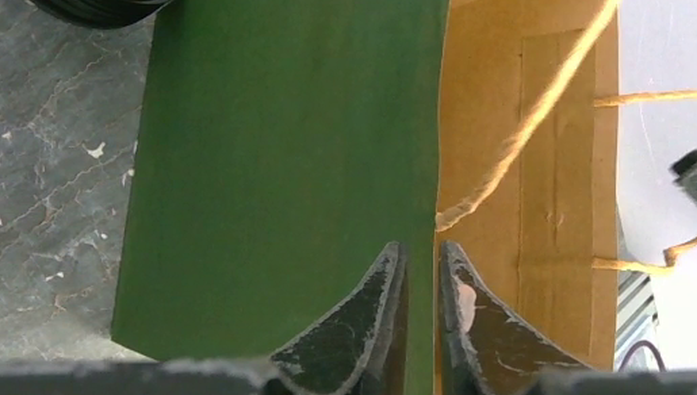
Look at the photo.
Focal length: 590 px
Operator: Give an estimate of the distance between point 528,291 and point 371,310. Give it in meters. Number only.
Robot: 0.191
Operator: Along the viewing direction, how far away is point 371,310? Give it in meters. Number only.
Robot: 0.097
Operator: Length of the straight line joining point 602,275 and point 68,149? Give it in meters. Number only.
Robot: 0.310
Operator: Does point 131,179 or point 602,275 sit farther from the camera?
Robot: point 131,179
